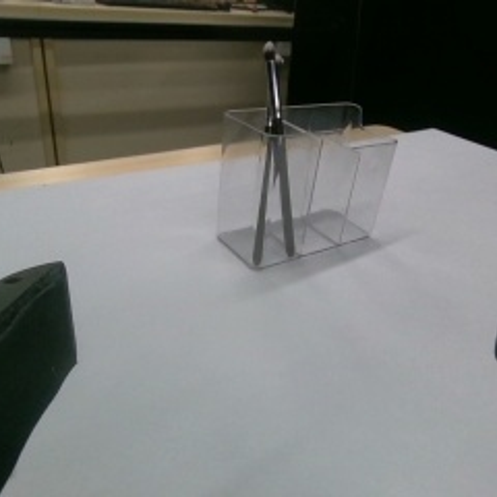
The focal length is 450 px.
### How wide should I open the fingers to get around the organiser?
5.2 inches.

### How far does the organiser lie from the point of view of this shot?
12.0 inches.

